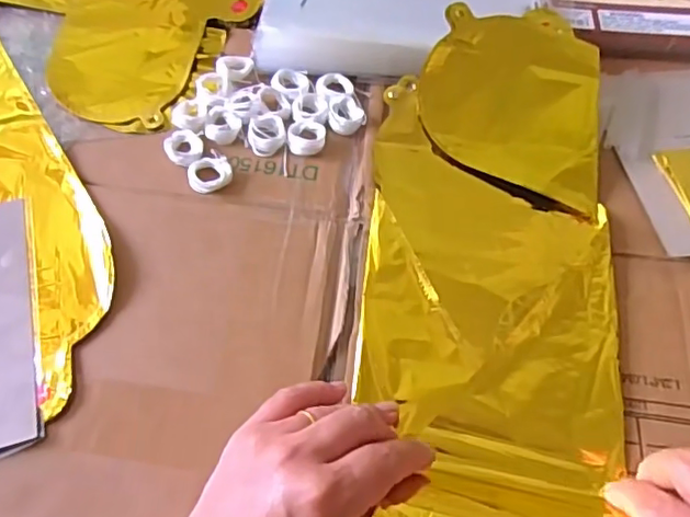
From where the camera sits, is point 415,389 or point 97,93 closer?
point 415,389

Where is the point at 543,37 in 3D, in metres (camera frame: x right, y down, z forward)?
(0.137, -0.157, 0.455)

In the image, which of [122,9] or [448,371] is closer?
[448,371]

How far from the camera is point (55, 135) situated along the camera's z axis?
445 millimetres

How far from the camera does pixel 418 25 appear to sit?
1.590ft

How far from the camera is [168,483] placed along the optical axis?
33.1 centimetres

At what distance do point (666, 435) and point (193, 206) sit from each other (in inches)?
11.91

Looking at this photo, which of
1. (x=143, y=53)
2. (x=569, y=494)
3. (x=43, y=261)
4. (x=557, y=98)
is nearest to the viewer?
(x=569, y=494)

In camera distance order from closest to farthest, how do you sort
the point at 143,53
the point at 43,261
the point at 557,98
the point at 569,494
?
the point at 569,494, the point at 43,261, the point at 557,98, the point at 143,53

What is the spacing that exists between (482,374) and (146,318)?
19.8cm

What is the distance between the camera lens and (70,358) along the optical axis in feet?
1.18

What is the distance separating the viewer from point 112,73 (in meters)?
0.48

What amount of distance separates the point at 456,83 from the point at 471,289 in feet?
0.49

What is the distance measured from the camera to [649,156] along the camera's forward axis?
0.45m

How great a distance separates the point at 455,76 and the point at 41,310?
0.32 metres

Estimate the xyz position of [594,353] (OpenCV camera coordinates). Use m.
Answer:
(0.136, 0.051, 0.372)

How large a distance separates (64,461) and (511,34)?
398mm

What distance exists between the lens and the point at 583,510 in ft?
1.09

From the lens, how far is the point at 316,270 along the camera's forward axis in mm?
399

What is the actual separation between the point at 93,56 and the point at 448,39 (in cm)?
27.9

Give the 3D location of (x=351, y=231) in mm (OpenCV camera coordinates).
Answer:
(2, -18, 414)

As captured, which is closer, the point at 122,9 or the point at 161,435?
the point at 161,435

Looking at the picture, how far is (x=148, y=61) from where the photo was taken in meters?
0.48
